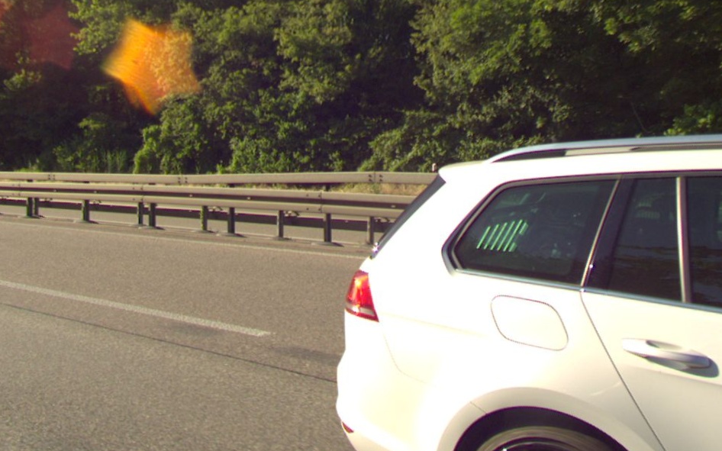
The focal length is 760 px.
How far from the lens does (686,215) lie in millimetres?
2308

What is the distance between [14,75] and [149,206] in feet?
116

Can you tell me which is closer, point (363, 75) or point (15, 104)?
point (363, 75)

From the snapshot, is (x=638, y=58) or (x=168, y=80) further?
(x=168, y=80)

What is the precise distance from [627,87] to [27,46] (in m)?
38.3

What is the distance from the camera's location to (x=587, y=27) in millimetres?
25214

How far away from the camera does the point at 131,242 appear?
11302mm

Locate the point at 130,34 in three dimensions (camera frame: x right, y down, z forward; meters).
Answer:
(-12.47, -9.99, 39.39)

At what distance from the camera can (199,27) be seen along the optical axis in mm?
36482

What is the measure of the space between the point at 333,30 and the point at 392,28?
3.87 meters

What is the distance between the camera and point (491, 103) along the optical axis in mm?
27121

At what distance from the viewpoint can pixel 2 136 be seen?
4681cm

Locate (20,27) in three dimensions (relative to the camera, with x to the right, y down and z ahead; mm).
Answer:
(-21288, -11915, 44600)

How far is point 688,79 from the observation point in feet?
77.8

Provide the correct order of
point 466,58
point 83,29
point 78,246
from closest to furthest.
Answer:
1. point 78,246
2. point 466,58
3. point 83,29

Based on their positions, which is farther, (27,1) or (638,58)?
(27,1)

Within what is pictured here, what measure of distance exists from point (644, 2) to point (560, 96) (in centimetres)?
381

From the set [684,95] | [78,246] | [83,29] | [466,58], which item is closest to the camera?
[78,246]

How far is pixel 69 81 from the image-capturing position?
53.1 meters

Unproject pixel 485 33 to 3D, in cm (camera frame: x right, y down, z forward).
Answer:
(432, -655, 2676)

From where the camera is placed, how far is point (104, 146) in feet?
132

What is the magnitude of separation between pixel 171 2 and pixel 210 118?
913 centimetres

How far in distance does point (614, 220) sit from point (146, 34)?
140 ft
